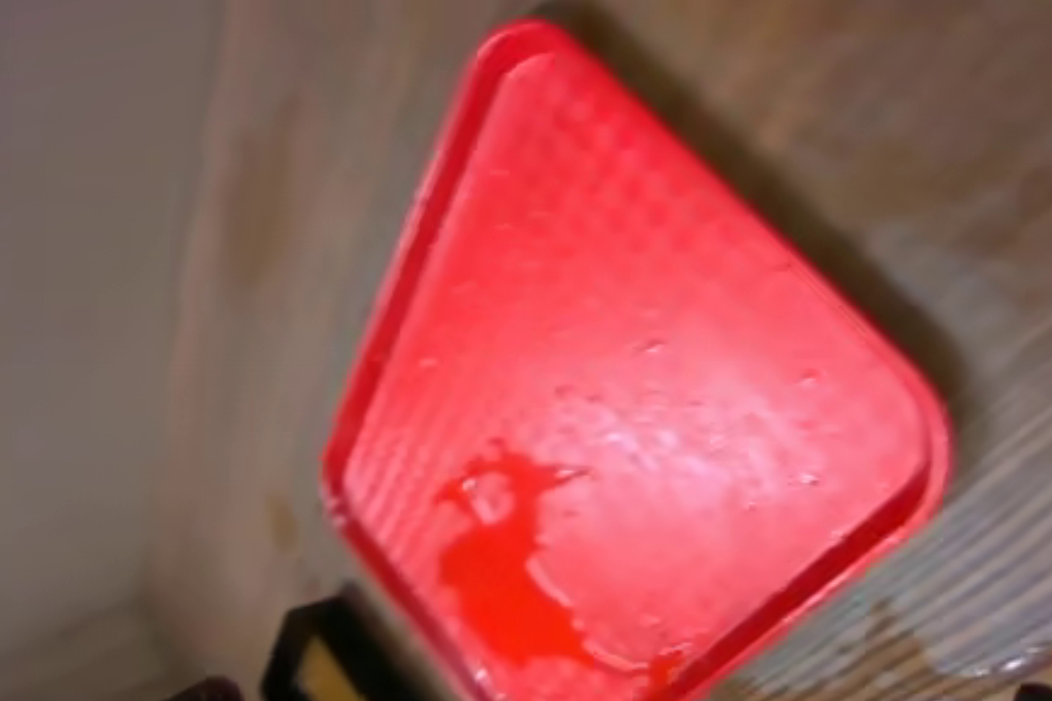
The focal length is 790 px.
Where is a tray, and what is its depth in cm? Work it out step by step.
Position in the image: (641, 445)
Edge pixels: (418, 194), (772, 637)
Size in the image = √((772 − 418)² + (637 − 194)²) = 567 px
Real size ≈ 30.3 cm
Distance = focal length × real size ÷ size in the image = 790 × 30.3 ÷ 567 = 42.2 cm
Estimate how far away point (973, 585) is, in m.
0.32
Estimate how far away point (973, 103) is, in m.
0.27
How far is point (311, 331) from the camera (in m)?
0.57
